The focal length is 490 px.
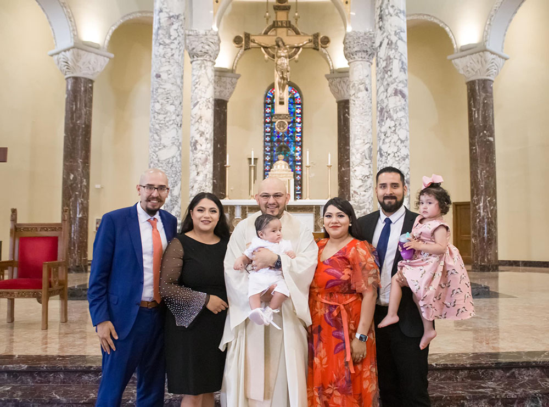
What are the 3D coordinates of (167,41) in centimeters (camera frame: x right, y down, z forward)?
(-153, -233, 707)

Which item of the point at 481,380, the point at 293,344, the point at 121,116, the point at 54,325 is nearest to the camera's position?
the point at 293,344

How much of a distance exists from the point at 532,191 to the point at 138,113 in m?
11.2

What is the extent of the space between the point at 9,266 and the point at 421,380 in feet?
16.6

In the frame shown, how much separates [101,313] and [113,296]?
12 centimetres

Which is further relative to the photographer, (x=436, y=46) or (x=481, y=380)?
(x=436, y=46)

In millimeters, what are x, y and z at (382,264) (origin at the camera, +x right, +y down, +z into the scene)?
(662, 374, 3020)

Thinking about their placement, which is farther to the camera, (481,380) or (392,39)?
(392,39)

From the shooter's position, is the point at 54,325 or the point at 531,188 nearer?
the point at 54,325

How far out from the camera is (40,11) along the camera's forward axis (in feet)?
39.9

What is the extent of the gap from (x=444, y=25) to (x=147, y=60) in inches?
327

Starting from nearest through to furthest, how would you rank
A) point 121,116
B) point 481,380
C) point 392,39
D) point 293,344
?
point 293,344
point 481,380
point 392,39
point 121,116

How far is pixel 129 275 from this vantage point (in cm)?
286

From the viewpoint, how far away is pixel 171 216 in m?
3.16

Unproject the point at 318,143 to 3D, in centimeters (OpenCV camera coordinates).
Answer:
(140, -193, 1574)

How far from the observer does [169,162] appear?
6934mm

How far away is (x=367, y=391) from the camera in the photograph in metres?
2.71

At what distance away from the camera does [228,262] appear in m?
2.79

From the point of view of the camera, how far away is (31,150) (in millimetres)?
11852

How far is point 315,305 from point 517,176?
1244 cm

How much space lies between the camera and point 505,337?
491cm

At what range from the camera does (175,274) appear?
271 cm

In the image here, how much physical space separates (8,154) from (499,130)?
12612 millimetres
